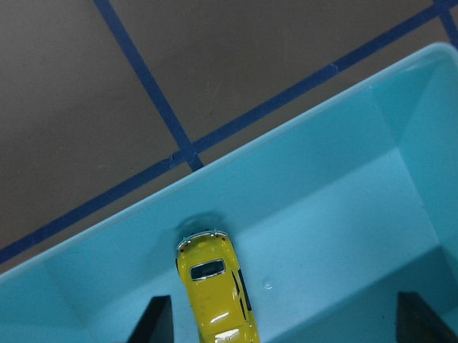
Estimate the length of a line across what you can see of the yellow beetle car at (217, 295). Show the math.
Physical span ≈ 4.4 cm
Edge pixels: (191, 304), (245, 287)
Span in the image = √((245 - 191)² + (304 - 287)²) = 57 px
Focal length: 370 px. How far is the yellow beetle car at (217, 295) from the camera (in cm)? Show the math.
Depth = focal length × physical span / span in the image = 370 × 4.4 / 57 = 28.6 cm
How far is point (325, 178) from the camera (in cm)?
30.8
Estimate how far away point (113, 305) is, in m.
0.302
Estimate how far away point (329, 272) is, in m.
0.319
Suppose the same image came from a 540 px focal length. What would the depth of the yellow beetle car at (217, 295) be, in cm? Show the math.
Depth = focal length × physical span / span in the image = 540 × 4.4 / 57 = 41.7 cm
